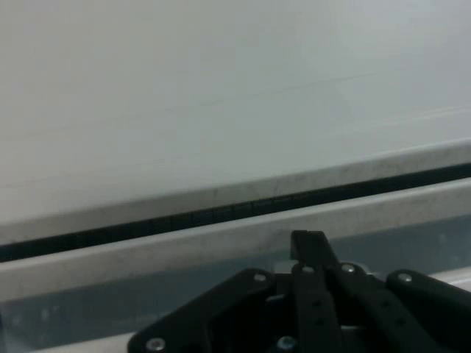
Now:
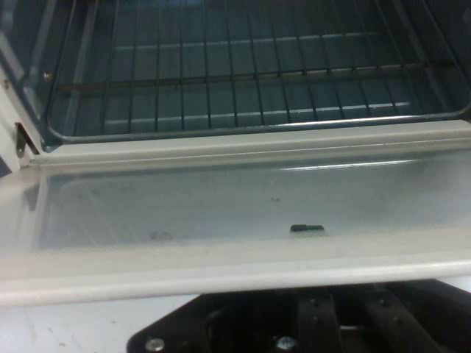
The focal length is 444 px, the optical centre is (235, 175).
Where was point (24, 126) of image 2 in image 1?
out of view
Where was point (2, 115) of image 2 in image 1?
out of view
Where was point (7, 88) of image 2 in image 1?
out of view
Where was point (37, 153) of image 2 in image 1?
out of view
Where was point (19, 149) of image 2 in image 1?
out of view
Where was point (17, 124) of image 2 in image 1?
out of view
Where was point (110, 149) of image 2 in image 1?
out of view
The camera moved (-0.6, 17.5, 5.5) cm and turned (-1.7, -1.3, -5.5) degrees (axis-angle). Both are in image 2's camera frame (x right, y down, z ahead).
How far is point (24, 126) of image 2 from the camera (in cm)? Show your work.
In image 1: out of view, so can't triangulate
Depth ≈ 31.8 cm
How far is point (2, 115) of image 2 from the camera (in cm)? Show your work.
In image 1: out of view, so can't triangulate
Depth ≈ 30.3 cm
